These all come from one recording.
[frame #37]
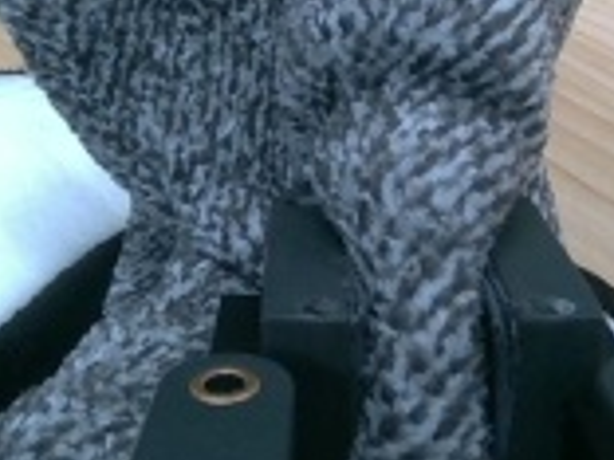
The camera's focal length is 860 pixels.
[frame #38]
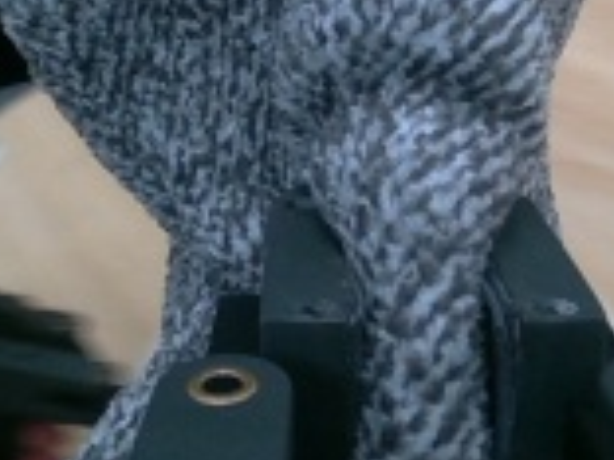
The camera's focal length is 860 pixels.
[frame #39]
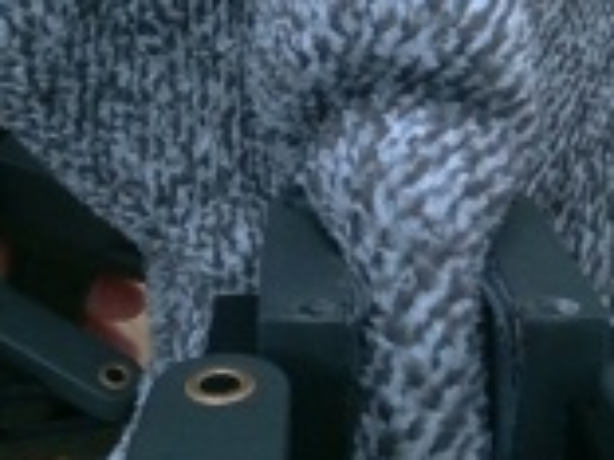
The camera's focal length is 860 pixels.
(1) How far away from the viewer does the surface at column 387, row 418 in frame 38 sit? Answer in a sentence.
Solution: The depth is 7.7 cm.
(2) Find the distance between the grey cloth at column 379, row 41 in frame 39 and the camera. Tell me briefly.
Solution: 8.1 cm from the camera.
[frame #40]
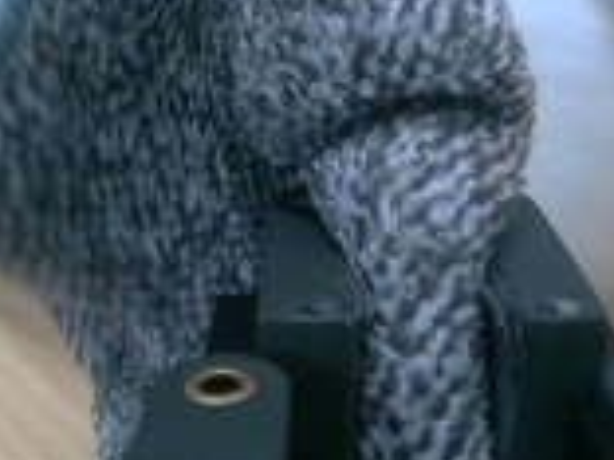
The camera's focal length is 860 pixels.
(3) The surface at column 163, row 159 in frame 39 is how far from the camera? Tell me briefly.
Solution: About 9.3 cm from the camera.
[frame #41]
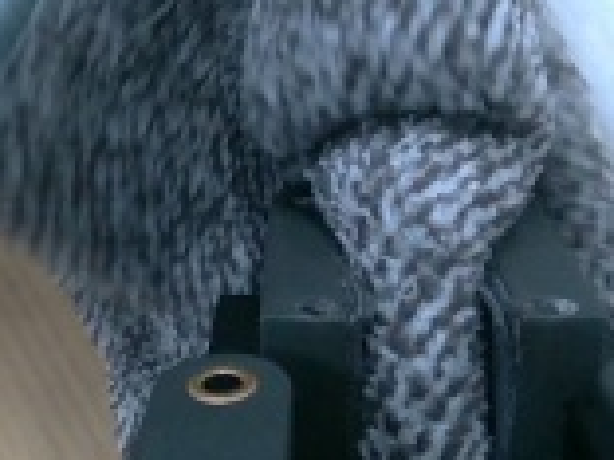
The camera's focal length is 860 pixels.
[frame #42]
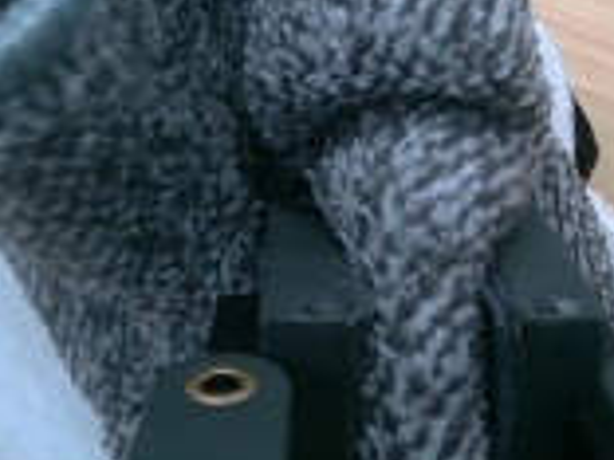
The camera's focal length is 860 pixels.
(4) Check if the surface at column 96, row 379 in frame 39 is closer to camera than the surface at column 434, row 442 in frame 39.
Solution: Nope
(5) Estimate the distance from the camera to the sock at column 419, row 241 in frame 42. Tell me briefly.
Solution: Roughly 8.1 cm from the viewpoint.
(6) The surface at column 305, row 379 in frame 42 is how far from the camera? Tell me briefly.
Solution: 7.7 cm, roughly.
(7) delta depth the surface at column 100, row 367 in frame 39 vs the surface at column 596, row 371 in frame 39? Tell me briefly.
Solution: Looks like 6.5 cm.
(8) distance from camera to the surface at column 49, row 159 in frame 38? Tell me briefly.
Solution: Looks like 43.3 cm.
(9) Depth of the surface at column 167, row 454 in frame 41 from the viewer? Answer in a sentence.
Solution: Its depth is about 6.4 cm.
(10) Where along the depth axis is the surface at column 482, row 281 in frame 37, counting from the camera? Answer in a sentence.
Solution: The camera is 8.4 cm from the surface at column 482, row 281 in frame 37.
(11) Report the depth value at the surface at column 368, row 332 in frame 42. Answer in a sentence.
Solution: The depth is 8.1 cm.
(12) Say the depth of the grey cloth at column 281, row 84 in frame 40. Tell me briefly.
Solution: Around 8.8 cm.
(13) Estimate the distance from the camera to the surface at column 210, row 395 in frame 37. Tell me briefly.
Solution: 7.1 cm, roughly.
